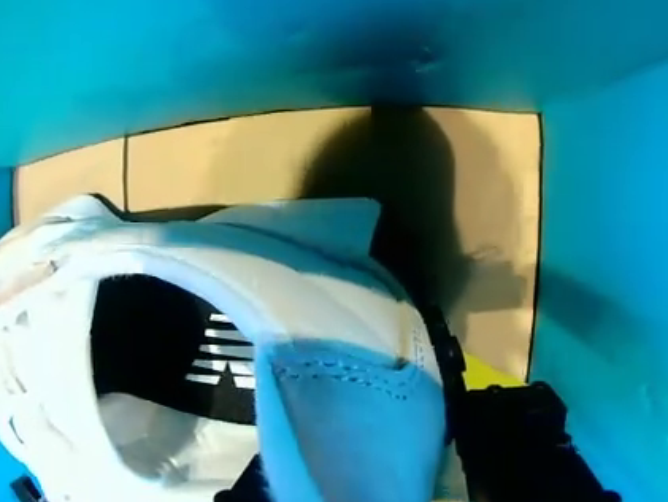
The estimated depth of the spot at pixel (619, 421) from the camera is 8cm.
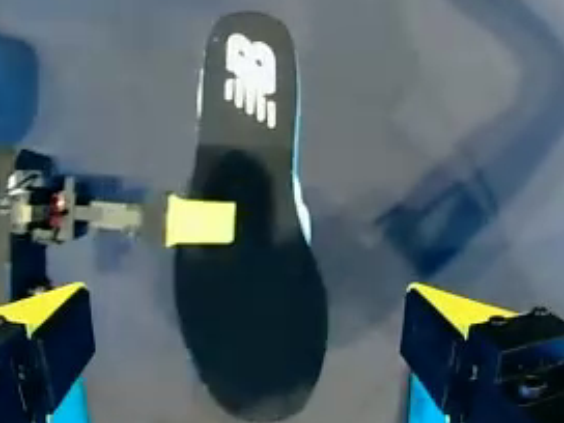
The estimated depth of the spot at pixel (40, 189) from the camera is 19cm.
